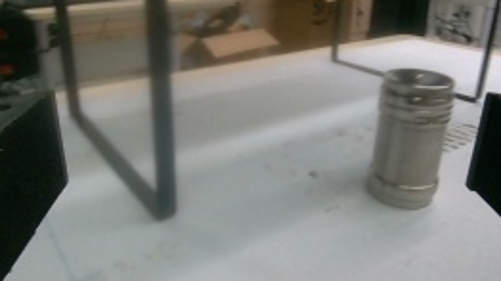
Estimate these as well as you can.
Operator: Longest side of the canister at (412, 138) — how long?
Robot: approx. 0.084 metres
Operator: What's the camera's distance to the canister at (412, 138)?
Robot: approx. 0.241 metres
